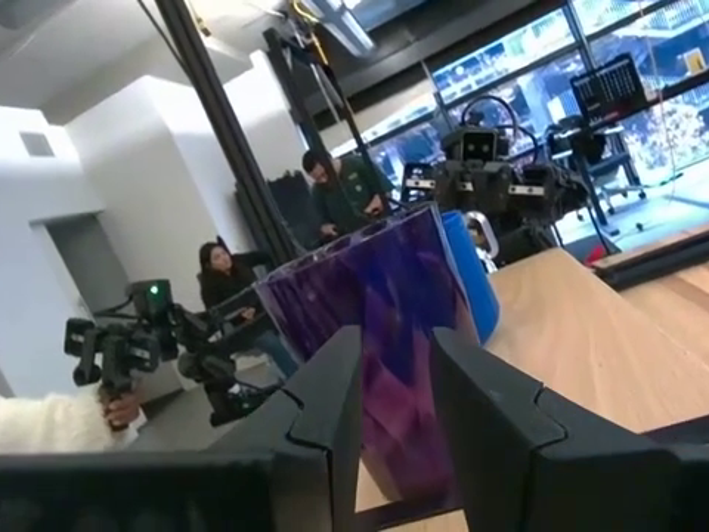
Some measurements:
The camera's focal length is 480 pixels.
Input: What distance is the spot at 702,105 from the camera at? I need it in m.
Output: 4.05
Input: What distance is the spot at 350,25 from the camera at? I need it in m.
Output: 3.91
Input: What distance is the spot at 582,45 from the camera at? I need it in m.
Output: 4.21
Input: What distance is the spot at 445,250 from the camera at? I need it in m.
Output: 0.20
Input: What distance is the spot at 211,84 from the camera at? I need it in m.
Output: 0.79
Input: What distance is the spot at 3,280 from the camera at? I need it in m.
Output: 3.57
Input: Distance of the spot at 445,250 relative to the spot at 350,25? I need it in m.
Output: 4.19
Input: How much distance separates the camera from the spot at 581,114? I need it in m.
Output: 3.99
